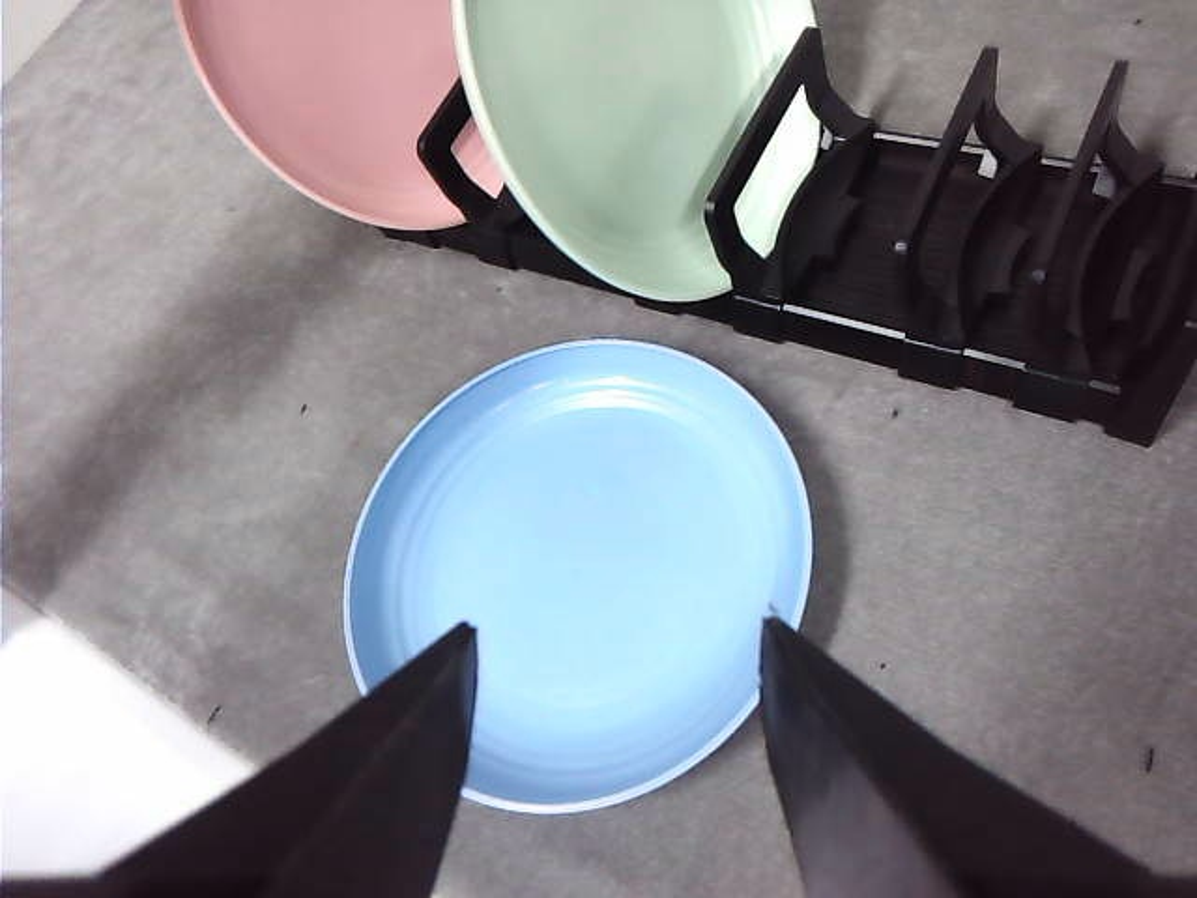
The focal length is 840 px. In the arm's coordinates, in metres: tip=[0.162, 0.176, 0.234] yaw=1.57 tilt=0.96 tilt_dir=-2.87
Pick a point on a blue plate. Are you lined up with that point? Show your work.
Blue plate: at (595, 506)
Where the gripper would land if lowered vertically: (825, 826)
Error right in the picture: about -0.081 m
Error up in the picture: about 0.129 m
Picture right, in the arm's axes = (cos(yaw), sin(yaw)) = (cos(1.57), sin(1.57)) = (0.001, 1.000)
Picture up, in the arm's axes = (-sin(yaw), cos(yaw)) = (-1.000, 0.001)
Move = error right * picture right + error up * picture up = -0.081 * (0.001, 1.000) + 0.129 * (-1.000, 0.001) = (-0.129, -0.081) m
Goal = tip + move = (0.162, 0.176) + (-0.129, -0.081) = (0.033, 0.095) m
Distance to move = sqrt((-0.129)^2 + (-0.081)^2) = 0.152 m
Lined up (within 0.02 m)? 0.152 >= 0.02, so no
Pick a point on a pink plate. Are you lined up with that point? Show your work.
Pink plate: at (330, 85)
Where the gripper would land if lowered vertically: (825, 826)
Error right in the picture: about -0.187 m
Error up in the picture: about 0.332 m
Picture right, in the arm's axes = (cos(yaw), sin(yaw)) = (cos(1.57), sin(1.57)) = (0.001, 1.000)
Picture up, in the arm's axes = (-sin(yaw), cos(yaw)) = (-1.000, 0.001)
Move = error right * picture right + error up * picture up = -0.187 * (0.001, 1.000) + 0.332 * (-1.000, 0.001) = (-0.332, -0.187) m
Goal = tip + move = (0.162, 0.176) + (-0.332, -0.187) = (-0.170, -0.011) m
Distance to move = sqrt((-0.332)^2 + (-0.187)^2) = 0.381 m
Lined up (within 0.02 m)? 0.381 >= 0.02, so no
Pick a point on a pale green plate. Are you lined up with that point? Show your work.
Pale green plate: at (612, 107)
Where the gripper would land if lowered vertically: (825, 826)
Error right in the picture: about -0.042 m
Error up in the picture: about 0.271 m
Picture right, in the arm's axes = (cos(yaw), sin(yaw)) = (cos(1.57), sin(1.57)) = (0.001, 1.000)
Picture up, in the arm's axes = (-sin(yaw), cos(yaw)) = (-1.000, 0.001)
Move = error right * picture right + error up * picture up = -0.042 * (0.001, 1.000) + 0.271 * (-1.000, 0.001) = (-0.271, -0.042) m
Goal = tip + move = (0.162, 0.176) + (-0.271, -0.042) = (-0.109, 0.134) m
Distance to move = sqrt((-0.271)^2 + (-0.042)^2) = 0.274 m
Lined up (within 0.02 m)? 0.274 >= 0.02, so no
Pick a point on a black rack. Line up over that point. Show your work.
Black rack: at (986, 266)
Where the gripper would land if lowered vertically: (825, 826)
Error right in the picture: about 0.095 m
Error up in the picture: about 0.211 m
Picture right, in the arm's axes = (cos(yaw), sin(yaw)) = (cos(1.57), sin(1.57)) = (0.001, 1.000)
Picture up, in the arm's axes = (-sin(yaw), cos(yaw)) = (-1.000, 0.001)
Move = error right * picture right + error up * picture up = 0.095 * (0.001, 1.000) + 0.211 * (-1.000, 0.001) = (-0.211, 0.095) m
Goal = tip + move = (0.162, 0.176) + (-0.211, 0.095) = (-0.049, 0.271) m
Distance to move = sqrt((-0.211)^2 + 0.095^2) = 0.231 m
Lined up before moving (within 0.02 m)? 0.231 >= 0.02, so no
